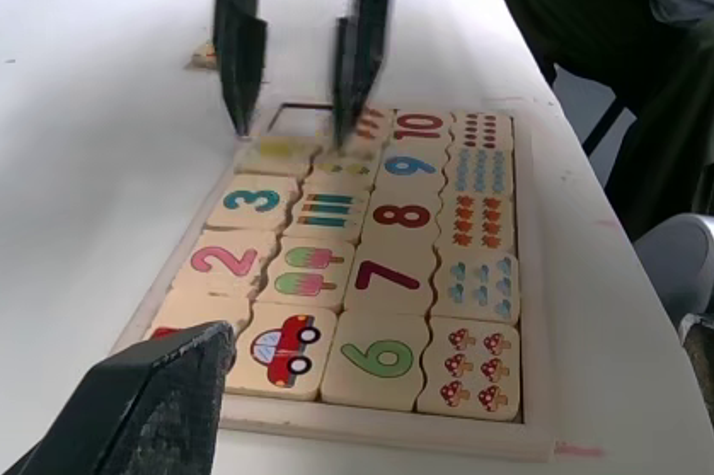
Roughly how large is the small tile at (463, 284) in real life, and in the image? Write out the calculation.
Actual span ≈ 2.8 cm
Edges: (433, 283), (518, 288)
Span in the image = √((518 - 433)² + (288 - 283)²) = 85 px
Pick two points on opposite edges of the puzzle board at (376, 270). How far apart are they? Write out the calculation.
Actual span ≈ 12.8 cm
Edges: (176, 250), (542, 288)
Span in the image = √((542 - 176)² + (288 - 250)²) = 368 px
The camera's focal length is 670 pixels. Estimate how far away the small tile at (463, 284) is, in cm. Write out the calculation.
Distance from the camera = focal length · actual span / span in the image = 670 · 2.8 / 85 = 22.1 cm
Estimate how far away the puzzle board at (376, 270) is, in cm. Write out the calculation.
Distance from the camera = focal length · actual span / span in the image = 670 · 12.8 / 368 = 23.3 cm
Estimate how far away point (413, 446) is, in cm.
17.7
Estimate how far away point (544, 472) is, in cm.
17.3
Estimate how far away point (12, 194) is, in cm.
26.8
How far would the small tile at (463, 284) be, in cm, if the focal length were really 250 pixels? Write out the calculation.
Distance from the camera = focal length · actual span / span in the image = 250 · 2.8 / 85 = 8.2 cm
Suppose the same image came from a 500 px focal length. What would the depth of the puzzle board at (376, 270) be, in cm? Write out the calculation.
Distance from the camera = focal length · actual span / span in the image = 500 · 12.8 / 368 = 17.4 cm
